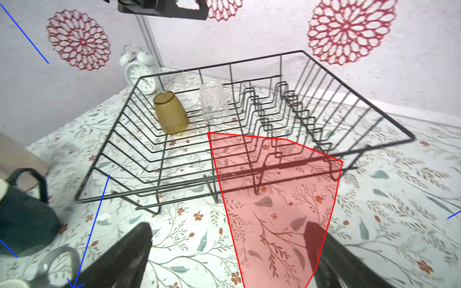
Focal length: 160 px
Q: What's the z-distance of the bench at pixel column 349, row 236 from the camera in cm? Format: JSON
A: {"answer_cm": 24.7}
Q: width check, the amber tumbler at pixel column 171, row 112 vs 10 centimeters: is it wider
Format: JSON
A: {"answer": false}
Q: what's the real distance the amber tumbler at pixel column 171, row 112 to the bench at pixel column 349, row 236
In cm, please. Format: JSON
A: {"answer_cm": 39.8}
